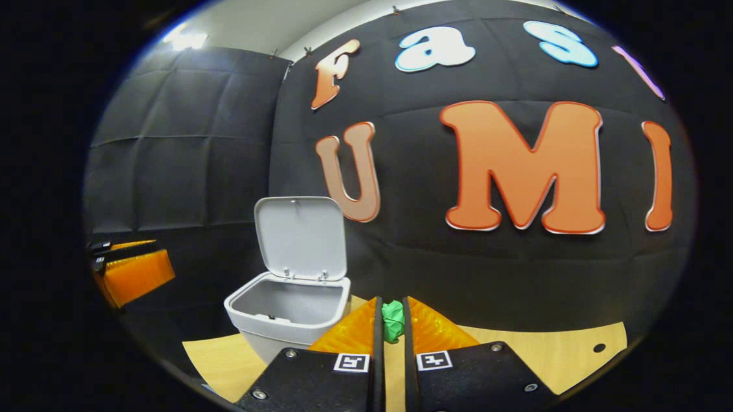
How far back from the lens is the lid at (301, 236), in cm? I'd say 39.0 centimeters.
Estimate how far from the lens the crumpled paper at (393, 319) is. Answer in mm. Looks like 116 millimeters.
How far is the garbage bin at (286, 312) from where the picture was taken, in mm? Approximately 407 millimeters.
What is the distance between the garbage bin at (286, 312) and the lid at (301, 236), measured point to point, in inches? Roughly 9.1 inches.
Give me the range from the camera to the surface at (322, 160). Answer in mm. It's 640 millimeters away.
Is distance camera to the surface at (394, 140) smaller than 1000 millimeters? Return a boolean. true
